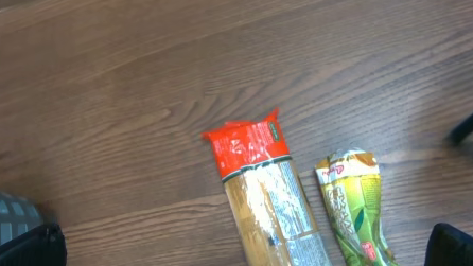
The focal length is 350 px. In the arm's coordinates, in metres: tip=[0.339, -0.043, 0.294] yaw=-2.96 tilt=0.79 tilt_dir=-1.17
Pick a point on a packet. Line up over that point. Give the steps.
Packet: pixel (286, 256)
Where the gripper would land: (295, 234)
Gap right in the picture: about -0.008 m
Gap up in the picture: about -0.022 m
Picture right, in the arm's axes = (cos(yaw), sin(yaw)) = (cos(-2.96), sin(-2.96)) = (-0.984, -0.181)
Picture up, in the arm's axes = (-sin(yaw), cos(yaw)) = (0.181, -0.984)
Move = gap right * picture right + gap up * picture up = -0.008 * (-0.984, -0.181) + (-0.022) * (0.181, -0.984) = (0.004, 0.023) m
Target = tip + move = (0.339, -0.043) + (0.004, 0.023) = (0.343, -0.020) m
Length of the move = sqrt(0.004^2 + 0.023^2) = 0.023 m
Lined up before moving (within 0.02 m)? 0.023 >= 0.02, so no
